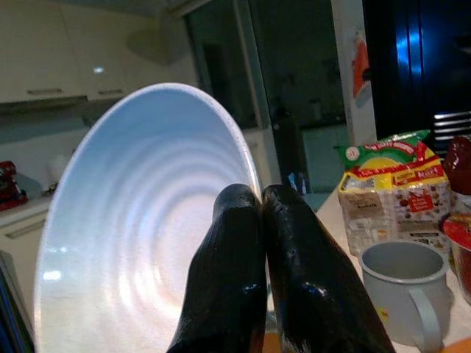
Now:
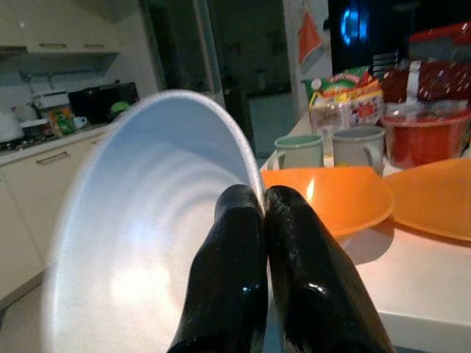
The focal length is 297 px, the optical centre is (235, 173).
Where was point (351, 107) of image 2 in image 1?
[398, 197]
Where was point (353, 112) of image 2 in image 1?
[402, 204]
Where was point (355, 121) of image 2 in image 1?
[404, 217]
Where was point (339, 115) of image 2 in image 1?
[381, 206]
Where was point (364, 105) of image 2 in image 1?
[418, 196]
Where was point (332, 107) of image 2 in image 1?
[369, 195]
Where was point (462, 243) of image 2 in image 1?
out of view
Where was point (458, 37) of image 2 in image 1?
out of view
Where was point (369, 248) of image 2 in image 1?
out of view
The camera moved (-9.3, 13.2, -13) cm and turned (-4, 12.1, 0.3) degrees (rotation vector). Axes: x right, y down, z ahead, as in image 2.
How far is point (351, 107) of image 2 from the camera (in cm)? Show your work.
Same point in image 1: (398, 197)
Lens distortion: small
Corrected for the turn = (398, 197) rotated by (4, -12.1, -0.3) degrees = (324, 174)
Disparity in y = 174 - 107 = 67 px
Pixels from centre = 174 - 173 = 1 px
Depth = (focal length * move down - pixels from centre * move ahead) / disparity = (297 * 13.2 - 1 * (-13)) / 67 = (3920.4 - (-13)) / 67 = 3933.4 / 67 = 58.7 cm
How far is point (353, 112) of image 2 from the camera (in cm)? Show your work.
Same point in image 1: (402, 204)
Lens distortion: small
Corrected for the turn = (402, 204) rotated by (4, -12.1, -0.3) degrees = (327, 181)
Disparity in y = 181 - 112 = 69 px
Pixels from centre = 181 - 173 = 8 px
Depth = (focal length * move down - pixels from centre * move ahead) / disparity = (297 * 13.2 - 8 * (-13)) / 69 = (3920.4 - (-104)) / 69 = 4024.4 / 69 = 58.3 cm
